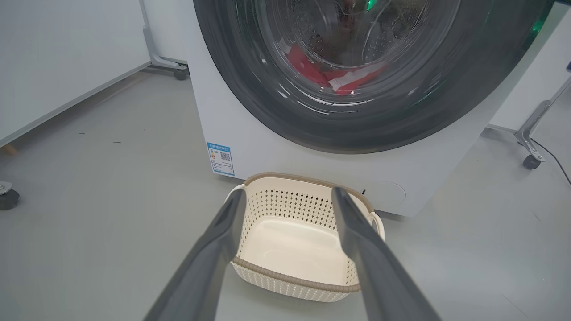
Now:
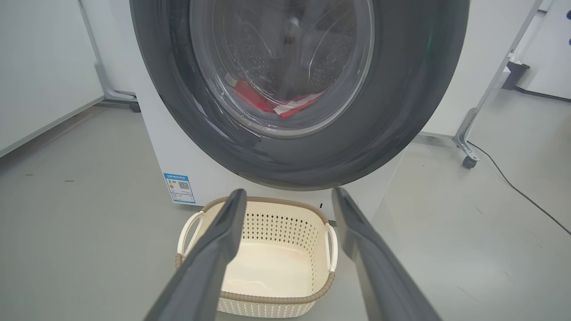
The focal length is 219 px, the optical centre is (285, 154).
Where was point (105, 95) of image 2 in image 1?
[151, 61]
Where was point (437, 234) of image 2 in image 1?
[488, 237]
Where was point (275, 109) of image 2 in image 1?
[330, 81]
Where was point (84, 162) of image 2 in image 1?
[131, 125]
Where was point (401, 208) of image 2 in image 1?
[449, 204]
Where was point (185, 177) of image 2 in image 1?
[227, 148]
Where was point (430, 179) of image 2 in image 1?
[485, 177]
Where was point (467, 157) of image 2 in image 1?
[530, 156]
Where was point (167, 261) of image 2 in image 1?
[205, 228]
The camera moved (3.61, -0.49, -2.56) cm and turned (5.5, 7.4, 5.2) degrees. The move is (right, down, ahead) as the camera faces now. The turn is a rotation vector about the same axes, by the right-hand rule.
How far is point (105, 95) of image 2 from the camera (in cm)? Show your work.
In image 1: (151, 61)
Lens distortion: too large to triangulate
Depth ≈ 85.3 cm
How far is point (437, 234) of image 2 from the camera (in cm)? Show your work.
In image 1: (488, 237)
Lens distortion: too large to triangulate
Depth ≈ 59.3 cm
